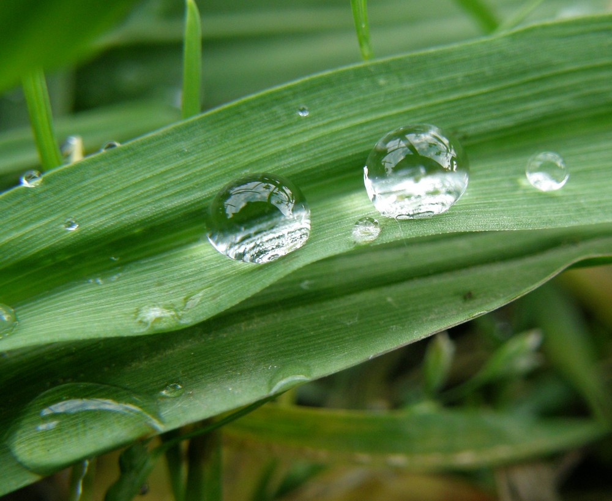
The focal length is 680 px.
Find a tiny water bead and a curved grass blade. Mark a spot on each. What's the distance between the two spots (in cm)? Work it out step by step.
Tiny water bead: pixel (79, 424), depth ~ 2.7 cm
Curved grass blade: pixel (412, 436), depth ~ 3.8 cm
Gap in the image plane ~ 1.5 cm
Depth gap = 3.8 - 2.7 = 1.1 cm
Straight-line distance = sqrt(gap in the image plane**2 + depth gap**2) = sqrt(1.5**2 + 1.1**2) = 1.9 cm
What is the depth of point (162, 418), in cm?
2.7
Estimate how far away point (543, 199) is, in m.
0.029
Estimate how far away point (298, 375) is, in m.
0.027
